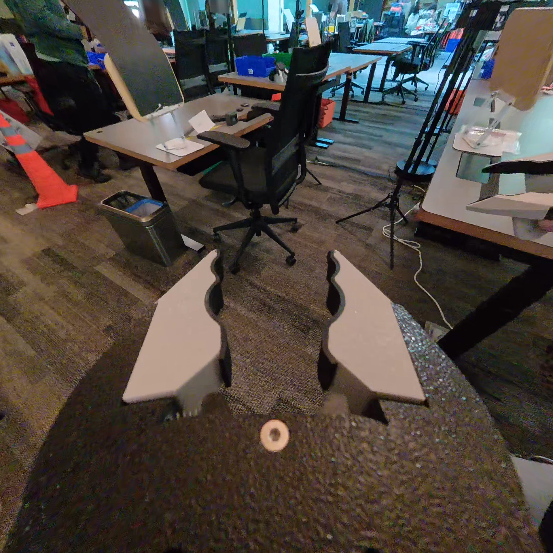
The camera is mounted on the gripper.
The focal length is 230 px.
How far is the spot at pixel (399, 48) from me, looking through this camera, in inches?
151.4in
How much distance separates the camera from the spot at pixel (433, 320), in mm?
1319mm
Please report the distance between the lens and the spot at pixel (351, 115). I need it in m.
3.898m
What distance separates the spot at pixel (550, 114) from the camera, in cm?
127.7cm
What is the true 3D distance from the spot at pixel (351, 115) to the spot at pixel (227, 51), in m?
2.121m
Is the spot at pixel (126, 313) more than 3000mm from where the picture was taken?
no
